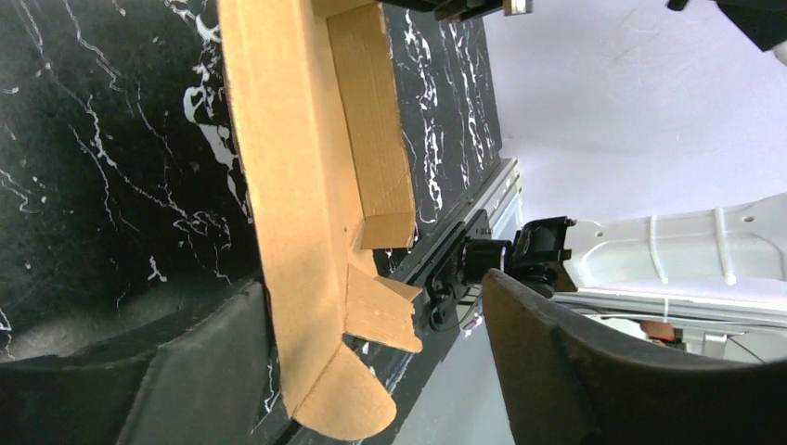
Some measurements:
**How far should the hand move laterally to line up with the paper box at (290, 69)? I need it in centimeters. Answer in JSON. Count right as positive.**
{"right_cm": -2.7}

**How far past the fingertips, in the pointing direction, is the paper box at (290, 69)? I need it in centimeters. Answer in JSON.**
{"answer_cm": 3.2}

